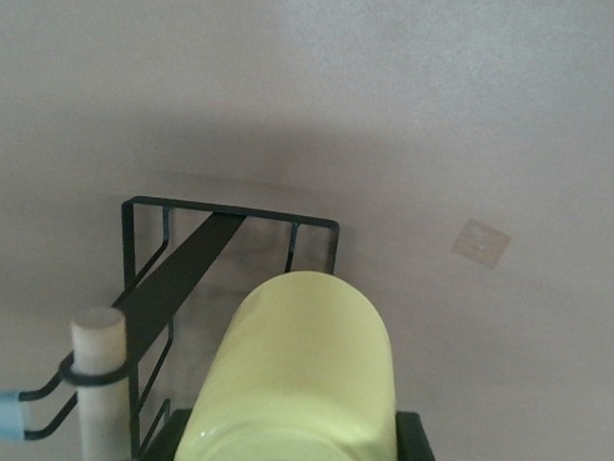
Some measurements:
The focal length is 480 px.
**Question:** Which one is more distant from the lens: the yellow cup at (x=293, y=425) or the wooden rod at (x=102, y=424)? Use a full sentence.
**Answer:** Of the yellow cup at (x=293, y=425) and the wooden rod at (x=102, y=424), the one with the larger depth is the wooden rod.

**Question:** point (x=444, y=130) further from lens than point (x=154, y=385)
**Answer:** No

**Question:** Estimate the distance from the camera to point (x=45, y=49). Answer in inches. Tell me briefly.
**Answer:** The range from the camera to point (x=45, y=49) is 11.2 in.

